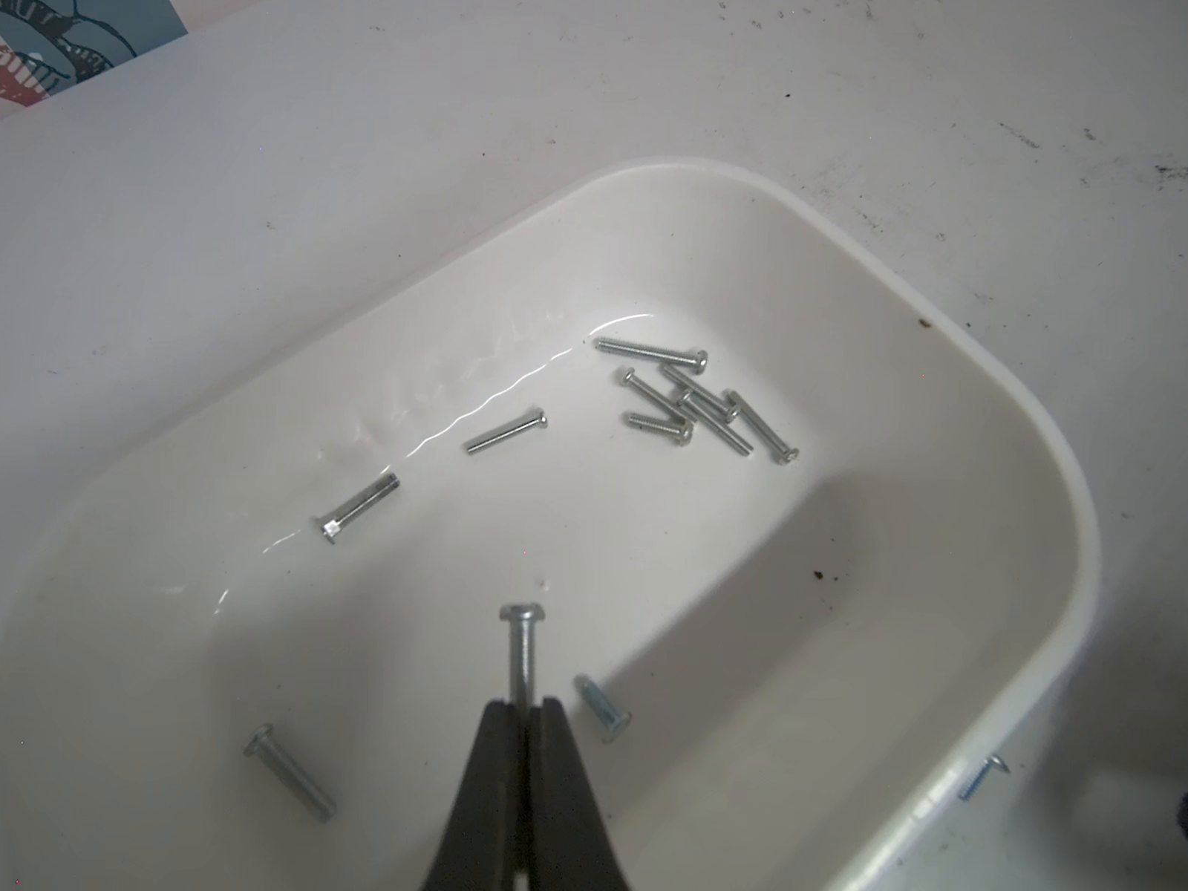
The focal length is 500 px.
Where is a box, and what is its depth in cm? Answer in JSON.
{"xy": [823, 255], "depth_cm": 15.3}
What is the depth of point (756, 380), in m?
0.200
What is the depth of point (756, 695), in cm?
16.0
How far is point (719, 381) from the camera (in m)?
0.203
